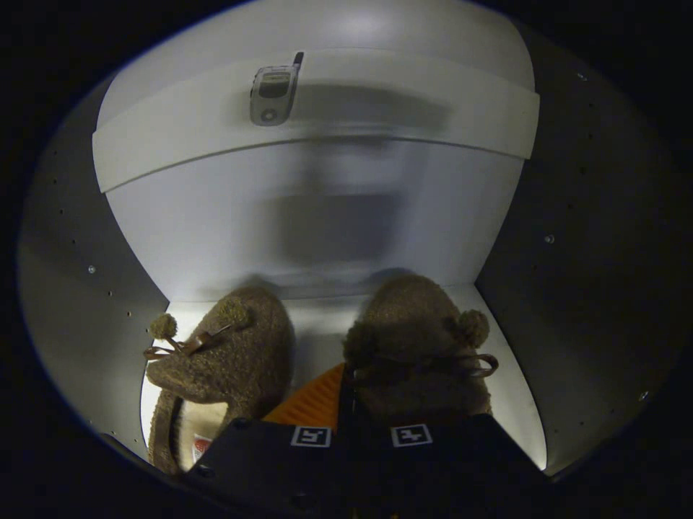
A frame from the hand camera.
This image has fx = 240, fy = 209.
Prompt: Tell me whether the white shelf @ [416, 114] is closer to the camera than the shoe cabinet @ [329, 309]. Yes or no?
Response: Yes.

